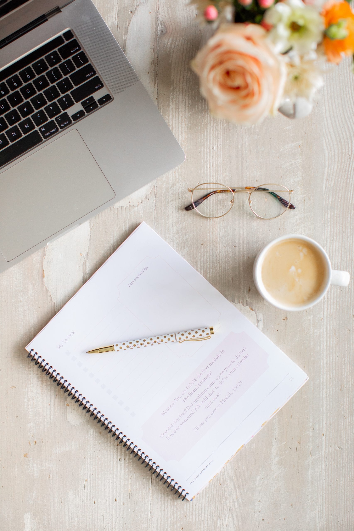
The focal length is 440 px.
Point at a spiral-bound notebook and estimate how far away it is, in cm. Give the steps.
Location: (166, 378)
Edges: (83, 286), (249, 439)
Apparent span = sqrt((249 - 83)^2 + (439 - 286)^2) = 226 px
True span: about 27.3 cm
Depth = focal length * true span / apparent span = 440 * 27.3 / 226 = 53.2 cm
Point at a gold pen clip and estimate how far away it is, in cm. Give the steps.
Location: (199, 338)
Edges: (179, 342), (213, 333)
Apparent span = sqrt((213 - 179)^2 + (342 - 333)^2) = 35 px
True span: about 4.3 cm
Depth = focal length * true span / apparent span = 440 * 4.3 / 35 = 54.1 cm
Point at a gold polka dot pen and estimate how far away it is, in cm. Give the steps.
Location: (159, 340)
Edges: (86, 353), (213, 331)
Apparent span = sqrt((213 - 86)^2 + (353 - 331)^2) = 129 px
True span: about 15.4 cm
Depth = focal length * true span / apparent span = 440 * 15.4 / 129 = 52.5 cm
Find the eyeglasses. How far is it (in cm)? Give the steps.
Location: (225, 199)
Edges: (192, 198), (290, 200)
Apparent span = sqrt((290 - 192)^2 + (200 - 198)^2) = 98 px
True span: about 11.9 cm
Depth = focal length * true span / apparent span = 440 * 11.9 / 98 = 53.4 cm
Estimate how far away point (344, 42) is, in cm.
34.1
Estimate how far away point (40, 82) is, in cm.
49.4
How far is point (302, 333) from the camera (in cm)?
54.9
